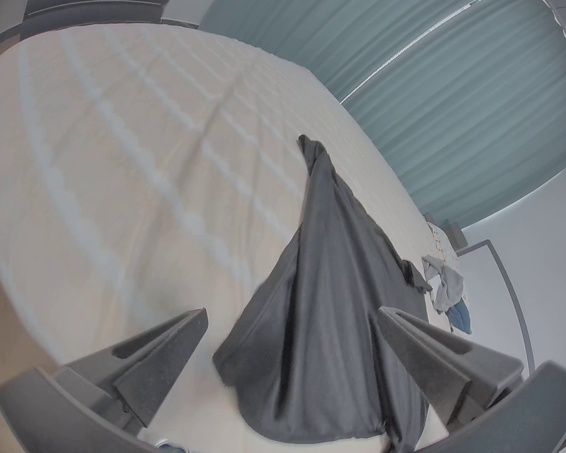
is the point at (342, 249) more distant from the lens than the point at (252, 292) Answer: yes
does the point at (364, 334) exceed 10 centimeters in distance from the camera Answer: yes
Estimate depth: the point at (193, 73). Answer: 22.6 centimeters
Need the closer of the point at (414, 177) and the point at (162, 86) to the camera. Answer: the point at (162, 86)
Give the depth of the point at (400, 67) relative to the camera. Answer: 90.5 centimeters
Could you work out the distance between the point at (364, 334) and the point at (252, 292)? Answer: 17.0 centimeters
